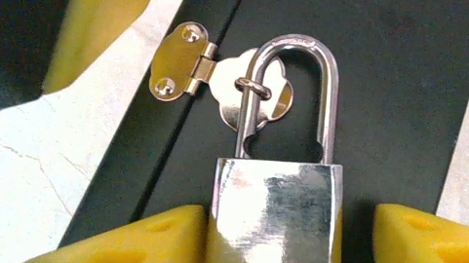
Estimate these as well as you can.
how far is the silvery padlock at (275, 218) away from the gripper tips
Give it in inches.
0.5 inches

